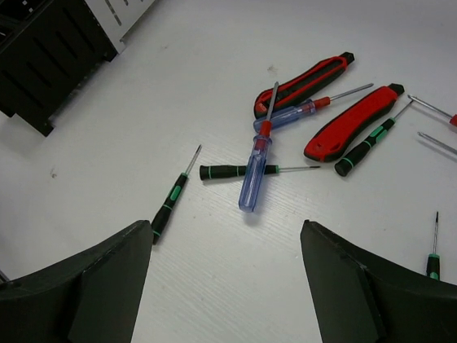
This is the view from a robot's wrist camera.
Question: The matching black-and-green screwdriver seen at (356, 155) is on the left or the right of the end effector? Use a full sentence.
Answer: Relative to the end effector, the matching black-and-green screwdriver seen at (356, 155) falls on the right.

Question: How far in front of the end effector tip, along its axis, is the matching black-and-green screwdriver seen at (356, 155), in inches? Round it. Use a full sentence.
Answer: Along the gripper's pointing direction, the matching black-and-green screwdriver seen at (356, 155) lies ahead of the fingertips by 7 inches.

